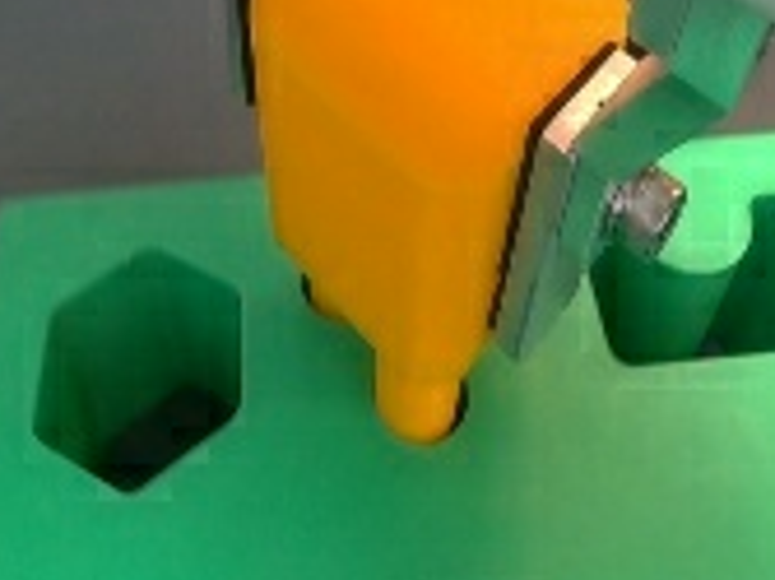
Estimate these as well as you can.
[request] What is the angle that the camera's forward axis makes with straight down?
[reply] 39 deg.
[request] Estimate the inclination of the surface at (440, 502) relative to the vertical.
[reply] 89 deg.
